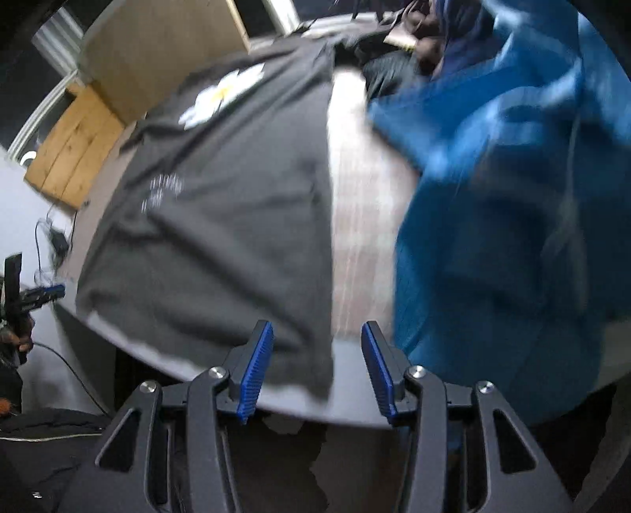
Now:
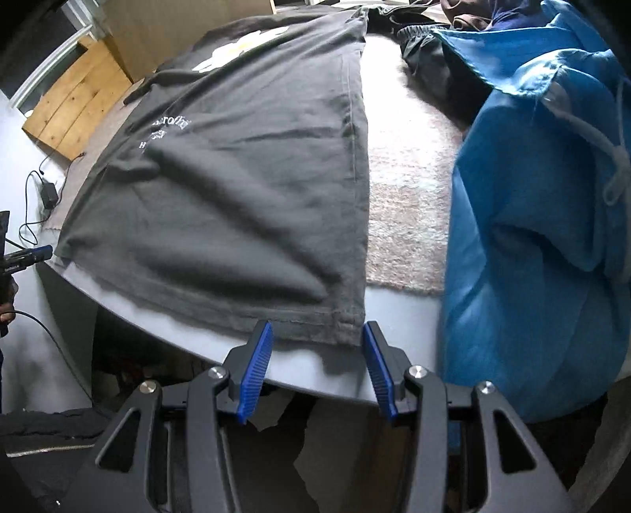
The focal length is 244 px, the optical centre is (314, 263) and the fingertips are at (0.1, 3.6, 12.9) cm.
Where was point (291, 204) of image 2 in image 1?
[272, 272]
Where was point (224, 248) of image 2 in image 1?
[222, 308]
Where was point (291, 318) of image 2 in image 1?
[279, 362]
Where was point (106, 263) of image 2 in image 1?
[126, 317]
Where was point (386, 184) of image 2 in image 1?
[346, 249]
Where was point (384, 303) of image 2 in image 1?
[349, 351]
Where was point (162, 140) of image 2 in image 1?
[161, 207]
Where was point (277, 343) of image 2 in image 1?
[272, 381]
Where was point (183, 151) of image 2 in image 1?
[180, 217]
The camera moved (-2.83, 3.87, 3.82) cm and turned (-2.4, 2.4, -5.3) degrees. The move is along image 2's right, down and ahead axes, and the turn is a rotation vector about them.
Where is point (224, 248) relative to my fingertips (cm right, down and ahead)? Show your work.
In image 1: (222, 308)
Lens distortion: too large to triangulate
Depth by eye ≈ 15.8 cm
Right of the camera ≈ -6.1 cm
Down from the camera ≈ -1.0 cm
From the fingertips = (right, down, depth) - fingertips = (-6.1, -1.0, 15.8) - (0.1, 3.6, 12.9) = (-6.2, -4.6, 2.9) cm
If I closed now, would that point be between the fingertips? no
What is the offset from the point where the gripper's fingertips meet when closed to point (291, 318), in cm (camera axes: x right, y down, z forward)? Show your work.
In image 1: (279, 362)
Lens distortion: too large to triangulate
Depth by eye ≈ 14.0 cm
Right of the camera = (x - centre x) · depth / focal length = (291 - 314) · 14.0 / 244 = -1.3 cm
Down from the camera = (y - centre y) · depth / focal length = (318 - 263) · 14.0 / 244 = 3.2 cm
From the fingertips = (right, down, depth) - fingertips = (-1.3, 3.2, 14.0) - (0.1, 3.6, 12.9) = (-1.4, -0.4, 1.1) cm
If I closed now, would that point be between the fingertips? maybe
